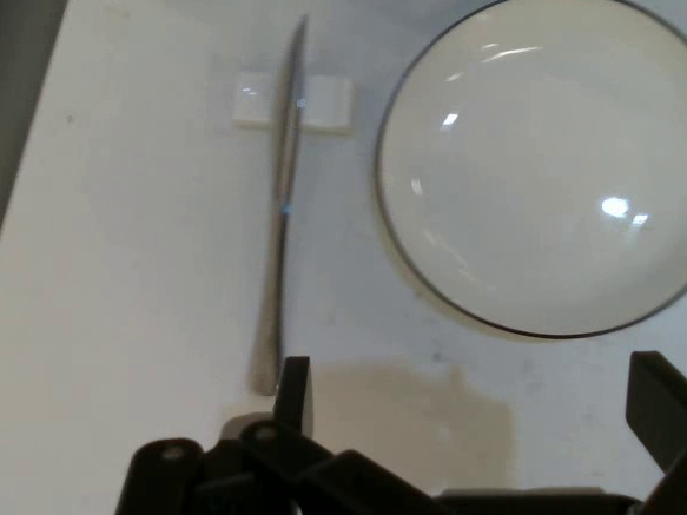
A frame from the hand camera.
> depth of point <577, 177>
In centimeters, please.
40.1
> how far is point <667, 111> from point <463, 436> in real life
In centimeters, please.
21.0
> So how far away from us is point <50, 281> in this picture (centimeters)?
46.3
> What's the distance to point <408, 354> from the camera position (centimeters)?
41.4
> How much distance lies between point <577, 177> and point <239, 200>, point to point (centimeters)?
20.0
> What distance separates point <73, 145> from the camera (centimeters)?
46.8
